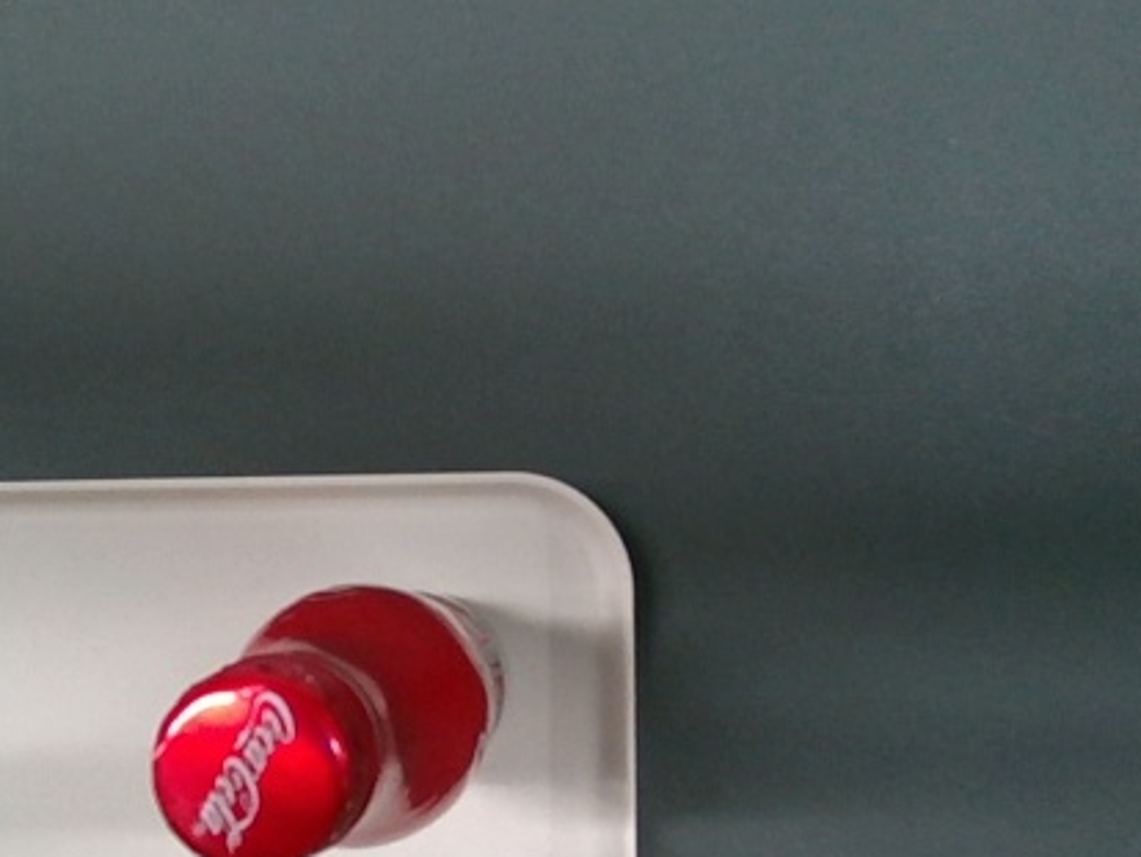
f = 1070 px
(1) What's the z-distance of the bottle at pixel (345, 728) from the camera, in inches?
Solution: 6.4
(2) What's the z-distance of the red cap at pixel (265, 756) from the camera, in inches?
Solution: 6.2
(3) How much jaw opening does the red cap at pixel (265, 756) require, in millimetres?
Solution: 35
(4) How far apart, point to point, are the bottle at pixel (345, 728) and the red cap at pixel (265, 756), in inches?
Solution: 0.5
